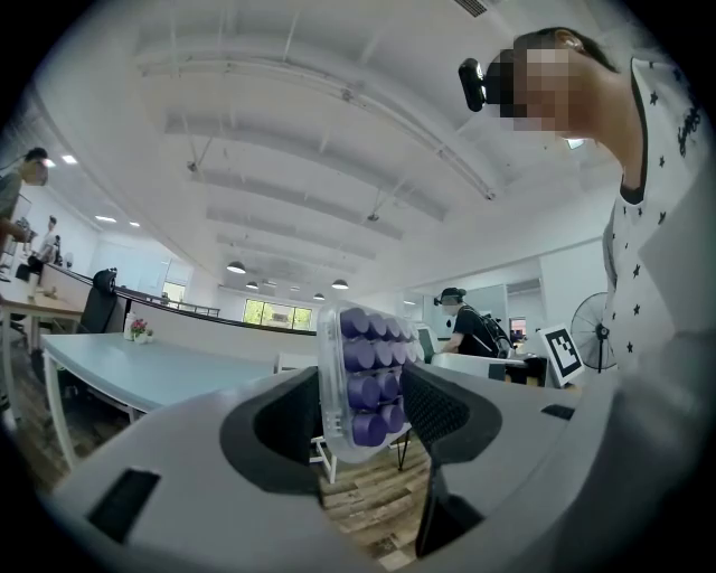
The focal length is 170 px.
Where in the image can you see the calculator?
(365,382)

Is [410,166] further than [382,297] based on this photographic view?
No

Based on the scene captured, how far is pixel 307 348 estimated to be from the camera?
1267 millimetres

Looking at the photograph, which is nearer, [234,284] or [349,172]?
[349,172]

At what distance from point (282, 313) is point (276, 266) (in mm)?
1935

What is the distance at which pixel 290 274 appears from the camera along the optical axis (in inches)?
260.39

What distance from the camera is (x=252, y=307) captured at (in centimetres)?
582.0

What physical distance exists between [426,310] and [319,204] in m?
4.602

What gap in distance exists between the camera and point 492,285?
150.48 inches

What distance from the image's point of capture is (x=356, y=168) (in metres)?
2.547

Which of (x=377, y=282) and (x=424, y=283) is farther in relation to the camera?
(x=377, y=282)

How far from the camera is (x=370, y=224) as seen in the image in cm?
428.8

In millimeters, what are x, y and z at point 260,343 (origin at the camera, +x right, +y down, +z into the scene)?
(-734, 436, 1122)

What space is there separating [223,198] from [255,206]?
0.873 metres

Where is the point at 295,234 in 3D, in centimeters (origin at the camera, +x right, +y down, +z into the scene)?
(-188.9, -151.9, 481.9)

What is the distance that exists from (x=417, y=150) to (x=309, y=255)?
194.06 inches

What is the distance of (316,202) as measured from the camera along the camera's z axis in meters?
3.681

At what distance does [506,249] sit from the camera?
2.231 meters
